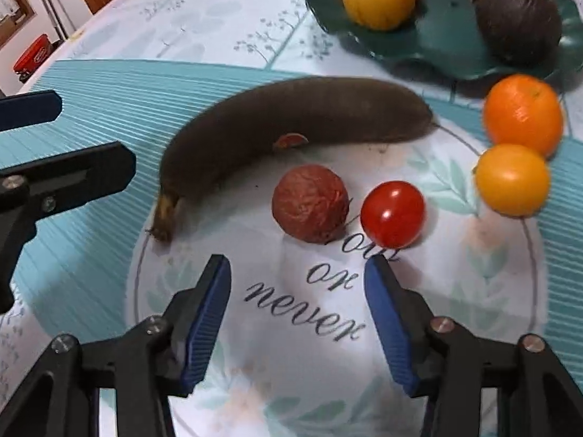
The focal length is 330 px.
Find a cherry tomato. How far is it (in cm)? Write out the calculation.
Location: (392, 214)
Edges: (392, 181), (392, 249)
Size in the image = 249 - 181 = 68 px
Physical size ≈ 2.7 cm
Distance = focal length · physical size / size in the image = 330 · 2.7 / 68 = 13.1 cm
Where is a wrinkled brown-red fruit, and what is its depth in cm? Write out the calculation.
Location: (309, 203)
Edges: (302, 241), (319, 164)
Size in the image = √((319 - 302)² + (241 - 164)²) = 79 px
Physical size ≈ 3.2 cm
Distance = focal length · physical size / size in the image = 330 · 3.2 / 79 = 13.4 cm
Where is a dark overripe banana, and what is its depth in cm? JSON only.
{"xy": [290, 125], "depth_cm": 15.5}
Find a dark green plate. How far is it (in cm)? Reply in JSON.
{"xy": [434, 45], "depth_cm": 19.8}
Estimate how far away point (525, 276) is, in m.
0.111
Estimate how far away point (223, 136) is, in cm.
15.5
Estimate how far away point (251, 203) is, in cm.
16.2
